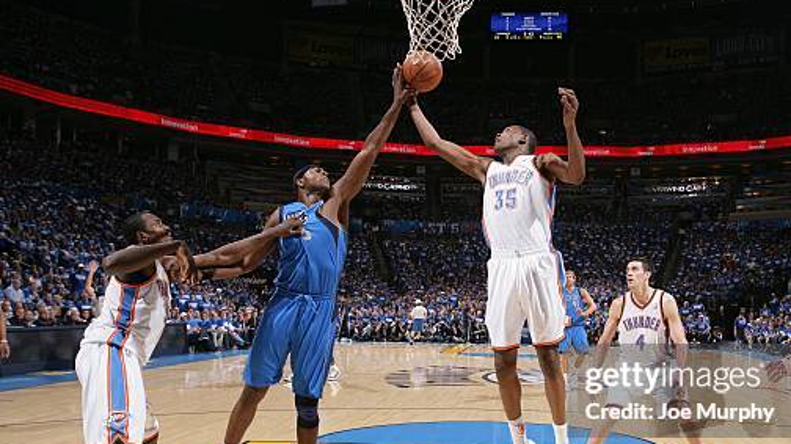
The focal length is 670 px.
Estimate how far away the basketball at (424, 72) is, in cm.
433.2
